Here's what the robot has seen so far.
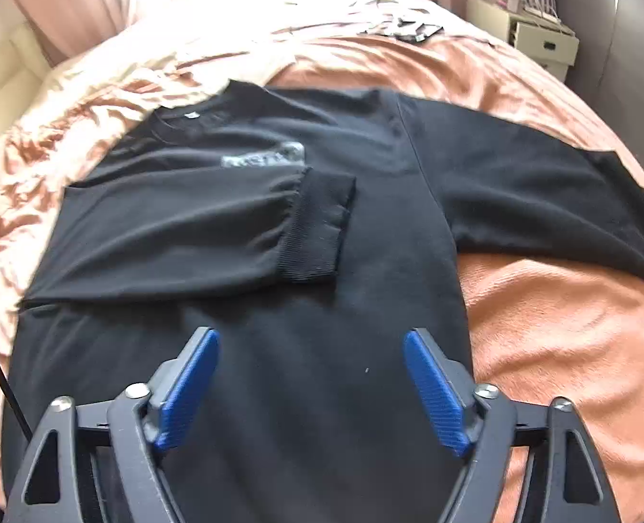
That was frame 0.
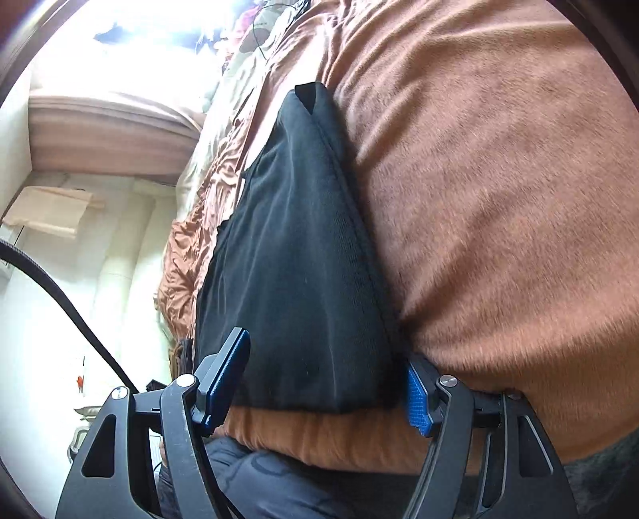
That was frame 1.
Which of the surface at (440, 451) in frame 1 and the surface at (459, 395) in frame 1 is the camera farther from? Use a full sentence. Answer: For the surface at (440, 451) in frame 1 versus the surface at (459, 395) in frame 1, the deeper object is the surface at (459, 395) in frame 1.
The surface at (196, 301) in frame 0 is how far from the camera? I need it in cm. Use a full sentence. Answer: The surface at (196, 301) in frame 0 sits 26.2 centimeters from the camera.
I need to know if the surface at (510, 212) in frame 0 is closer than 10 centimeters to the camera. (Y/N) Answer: N
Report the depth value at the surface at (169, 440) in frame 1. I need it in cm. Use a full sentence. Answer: The surface at (169, 440) in frame 1 sits 5.0 centimeters from the camera.
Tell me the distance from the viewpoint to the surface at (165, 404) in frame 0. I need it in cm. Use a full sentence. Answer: Relative to the camera, the surface at (165, 404) in frame 0 sits at a depth of 7.2 centimeters.
